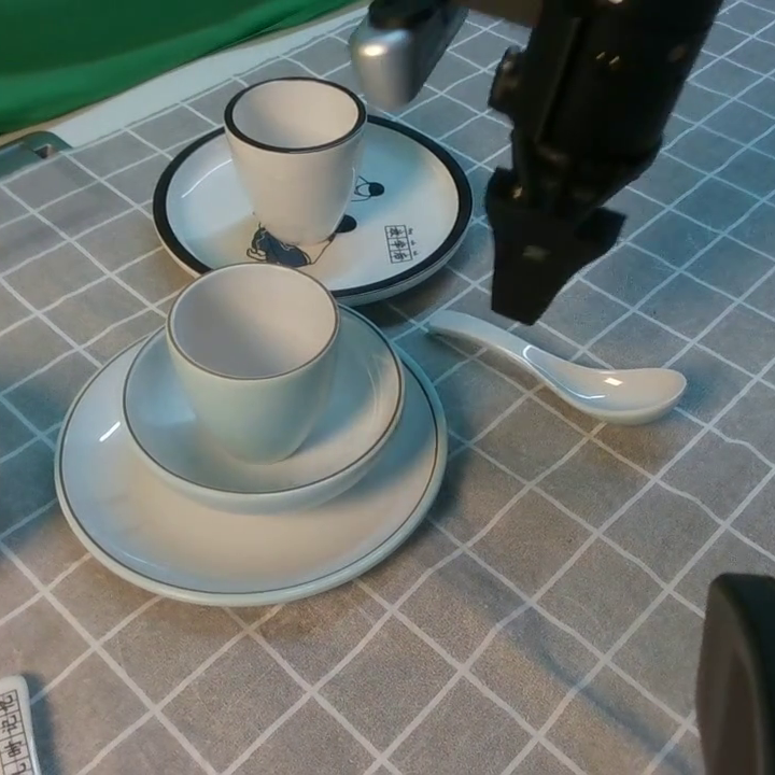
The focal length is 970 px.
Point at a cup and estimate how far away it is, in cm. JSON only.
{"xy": [294, 116], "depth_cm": 55.2}
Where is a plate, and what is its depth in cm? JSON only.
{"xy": [404, 224], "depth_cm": 59.5}
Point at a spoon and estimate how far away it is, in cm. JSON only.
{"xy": [629, 396], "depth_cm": 49.3}
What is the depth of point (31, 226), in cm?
58.7
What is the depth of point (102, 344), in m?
0.522
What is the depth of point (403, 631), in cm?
41.1
